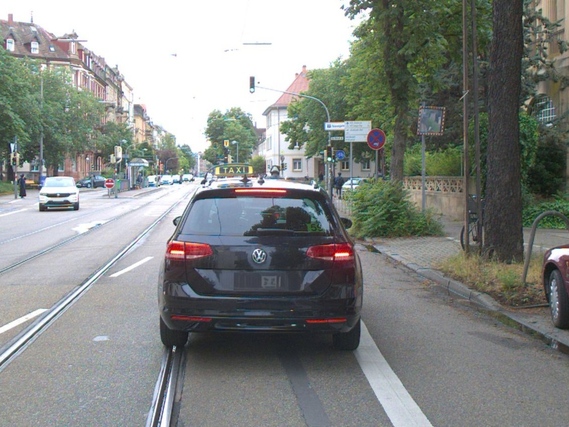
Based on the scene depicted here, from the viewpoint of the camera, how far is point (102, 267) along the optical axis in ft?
45.1

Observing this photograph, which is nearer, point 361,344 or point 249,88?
point 361,344

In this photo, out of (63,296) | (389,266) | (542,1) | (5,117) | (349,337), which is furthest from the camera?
(5,117)

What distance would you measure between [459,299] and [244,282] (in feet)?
17.9

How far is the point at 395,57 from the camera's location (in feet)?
72.4

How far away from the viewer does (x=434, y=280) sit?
1307 centimetres

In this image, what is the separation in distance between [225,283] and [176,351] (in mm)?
623

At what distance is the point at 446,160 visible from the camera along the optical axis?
1239 inches

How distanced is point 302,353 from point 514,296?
5114mm

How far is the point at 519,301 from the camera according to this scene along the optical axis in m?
10.6

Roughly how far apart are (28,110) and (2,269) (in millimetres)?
58569

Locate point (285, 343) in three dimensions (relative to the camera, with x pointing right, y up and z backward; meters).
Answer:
(0.00, -1.09, -7.19)

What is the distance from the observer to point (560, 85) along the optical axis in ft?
97.0

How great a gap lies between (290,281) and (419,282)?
658cm

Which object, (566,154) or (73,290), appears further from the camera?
(566,154)

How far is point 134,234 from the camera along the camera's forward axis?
21.1 metres

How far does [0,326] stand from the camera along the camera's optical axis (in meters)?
8.28

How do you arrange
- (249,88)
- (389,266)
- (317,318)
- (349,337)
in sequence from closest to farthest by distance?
(317,318) → (349,337) → (389,266) → (249,88)

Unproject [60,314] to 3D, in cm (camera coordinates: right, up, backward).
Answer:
(-252, -108, -908)

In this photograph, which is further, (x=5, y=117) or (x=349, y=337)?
(x=5, y=117)

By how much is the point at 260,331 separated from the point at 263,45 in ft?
133

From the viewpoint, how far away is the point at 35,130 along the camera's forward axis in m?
68.3

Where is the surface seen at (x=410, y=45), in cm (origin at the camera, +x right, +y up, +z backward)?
(372, 473, -2395)
